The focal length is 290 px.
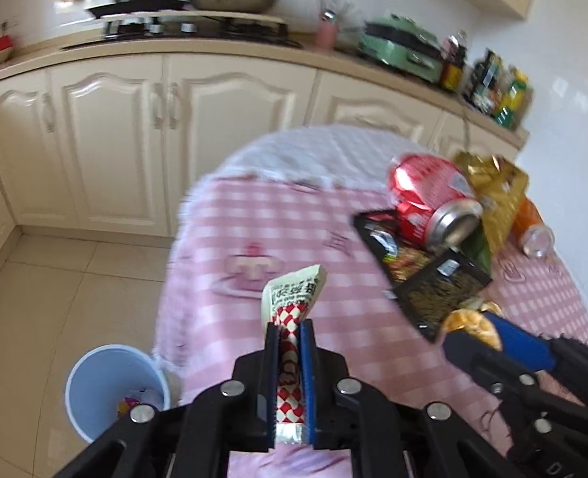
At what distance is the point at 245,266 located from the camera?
199 millimetres

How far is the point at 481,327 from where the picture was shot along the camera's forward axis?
0.430ft

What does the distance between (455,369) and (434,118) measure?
0.823m

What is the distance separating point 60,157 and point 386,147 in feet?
3.262

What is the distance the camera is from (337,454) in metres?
0.117

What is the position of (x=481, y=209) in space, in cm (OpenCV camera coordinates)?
(17.0, -3.0, 22.5)

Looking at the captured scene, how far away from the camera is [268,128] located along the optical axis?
78.3 centimetres

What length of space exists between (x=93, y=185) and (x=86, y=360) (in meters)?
0.625

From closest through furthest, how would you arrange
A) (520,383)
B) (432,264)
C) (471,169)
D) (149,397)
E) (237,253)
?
(520,383)
(237,253)
(432,264)
(471,169)
(149,397)

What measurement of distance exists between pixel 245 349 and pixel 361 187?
0.225 m

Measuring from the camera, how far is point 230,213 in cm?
23.8

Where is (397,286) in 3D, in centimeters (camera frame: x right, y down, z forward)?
(8.0, 3.6, 21.3)

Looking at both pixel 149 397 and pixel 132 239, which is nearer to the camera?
pixel 149 397

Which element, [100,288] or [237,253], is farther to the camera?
[100,288]

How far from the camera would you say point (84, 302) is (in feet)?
2.718

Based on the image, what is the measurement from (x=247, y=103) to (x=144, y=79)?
0.300 m

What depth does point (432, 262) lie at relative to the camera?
0.230 m

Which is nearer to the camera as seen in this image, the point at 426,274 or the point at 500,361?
the point at 500,361

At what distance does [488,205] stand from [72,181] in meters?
1.145

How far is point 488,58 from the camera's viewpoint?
0.779m

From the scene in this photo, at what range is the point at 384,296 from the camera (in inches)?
8.08

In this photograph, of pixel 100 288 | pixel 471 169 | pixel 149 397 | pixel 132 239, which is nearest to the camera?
pixel 471 169

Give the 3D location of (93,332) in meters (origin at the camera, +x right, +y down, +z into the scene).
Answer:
(-0.662, 0.300, 0.762)
